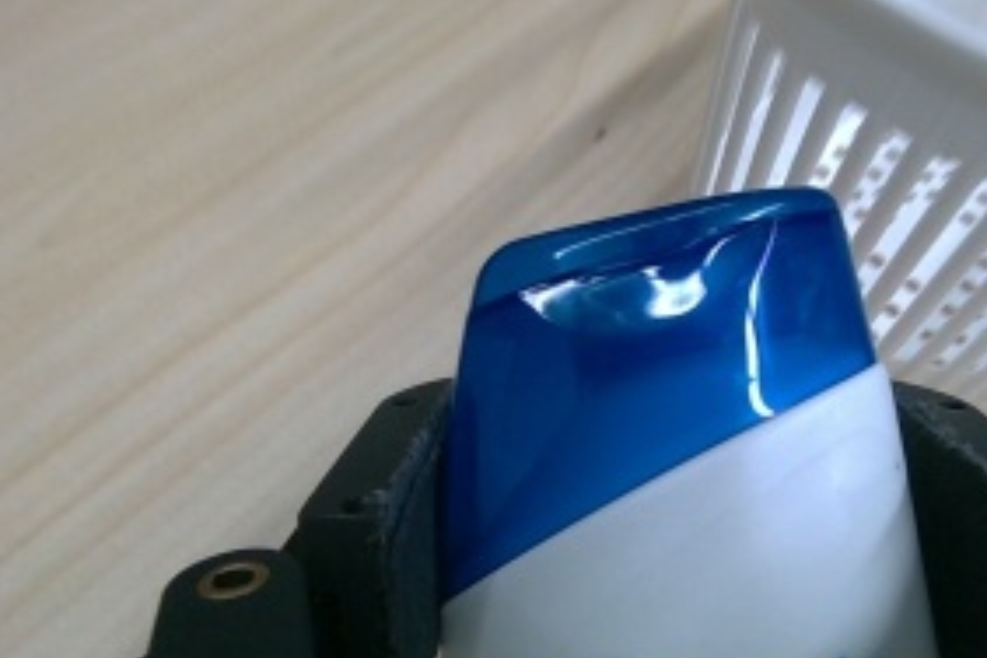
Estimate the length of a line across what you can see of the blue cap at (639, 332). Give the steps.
Actual span ≈ 5.1 cm
Endpoints: (449, 437), (841, 222)
Span in pixels = √((841 - 449)² + (437 - 222)²) = 447 px
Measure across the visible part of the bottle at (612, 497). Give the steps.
Actual span ≈ 5.1 cm
Endpoints: (449, 497), (908, 497)
Span in pixels = 908 - 449 = 459 px
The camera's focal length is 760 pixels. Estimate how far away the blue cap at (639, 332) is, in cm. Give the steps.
Distance = focal length × actual span / span in pixels = 760 × 5.1 / 447 = 8.7 cm
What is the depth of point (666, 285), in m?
0.081
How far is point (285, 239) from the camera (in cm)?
19.9
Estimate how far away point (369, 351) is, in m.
0.185
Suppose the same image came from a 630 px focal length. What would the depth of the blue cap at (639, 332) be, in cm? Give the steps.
Distance = focal length × actual span / span in pixels = 630 × 5.1 / 447 = 7.2 cm
